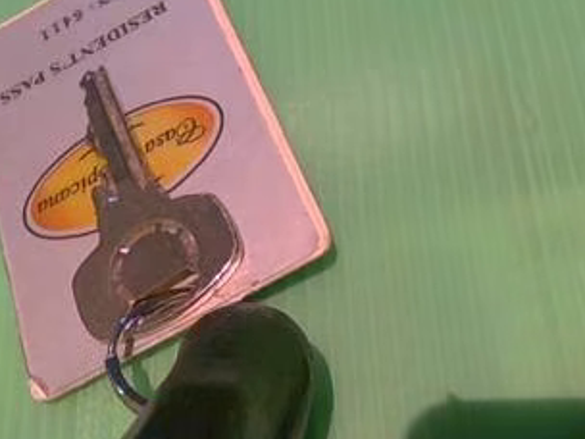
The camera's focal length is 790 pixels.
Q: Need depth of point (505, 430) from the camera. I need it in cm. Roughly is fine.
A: About 11 centimetres
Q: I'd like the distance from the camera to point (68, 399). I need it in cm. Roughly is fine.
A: About 13 centimetres
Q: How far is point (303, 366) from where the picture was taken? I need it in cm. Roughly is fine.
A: About 11 centimetres
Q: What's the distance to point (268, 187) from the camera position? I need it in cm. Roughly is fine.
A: About 13 centimetres
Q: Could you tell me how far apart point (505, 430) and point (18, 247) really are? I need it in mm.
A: About 92 millimetres
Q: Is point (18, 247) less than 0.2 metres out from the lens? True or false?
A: True
